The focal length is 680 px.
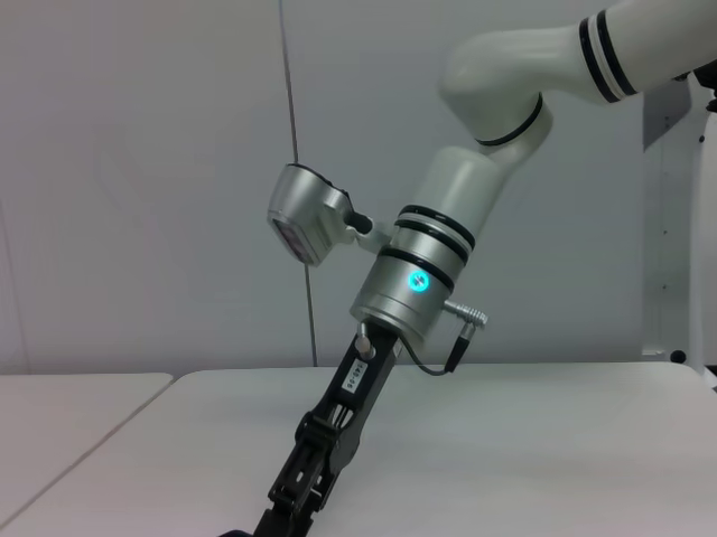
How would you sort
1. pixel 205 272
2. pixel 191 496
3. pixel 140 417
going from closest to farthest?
pixel 191 496, pixel 140 417, pixel 205 272

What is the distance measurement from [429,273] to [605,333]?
412 mm

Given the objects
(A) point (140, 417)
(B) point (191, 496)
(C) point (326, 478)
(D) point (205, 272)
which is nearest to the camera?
(C) point (326, 478)

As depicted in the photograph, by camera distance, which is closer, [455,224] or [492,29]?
[455,224]

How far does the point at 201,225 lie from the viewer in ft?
2.73

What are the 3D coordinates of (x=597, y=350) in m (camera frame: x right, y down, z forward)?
(0.288, 0.091, 0.802)

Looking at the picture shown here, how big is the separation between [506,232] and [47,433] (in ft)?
1.75

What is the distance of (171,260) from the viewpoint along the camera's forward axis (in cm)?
84.7

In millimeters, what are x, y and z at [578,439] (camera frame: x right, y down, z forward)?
(194, 142, 586)

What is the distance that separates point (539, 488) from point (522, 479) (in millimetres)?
16

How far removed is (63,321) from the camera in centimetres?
87.9

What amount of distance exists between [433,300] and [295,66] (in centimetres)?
41.7

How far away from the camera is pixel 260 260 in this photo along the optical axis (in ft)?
2.74

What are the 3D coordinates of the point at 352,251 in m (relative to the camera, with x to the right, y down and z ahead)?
(0.002, -0.026, 0.819)

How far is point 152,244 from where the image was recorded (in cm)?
84.5

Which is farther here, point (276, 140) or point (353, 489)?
point (276, 140)

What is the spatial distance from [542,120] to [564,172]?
0.25 metres

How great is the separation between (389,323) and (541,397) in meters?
0.29

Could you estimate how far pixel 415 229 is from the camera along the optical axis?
48.1 centimetres

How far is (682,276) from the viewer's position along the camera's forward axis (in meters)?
1.71

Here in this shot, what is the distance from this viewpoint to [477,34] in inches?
29.40

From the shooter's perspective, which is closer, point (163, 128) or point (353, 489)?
point (353, 489)

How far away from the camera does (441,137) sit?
2.549 ft
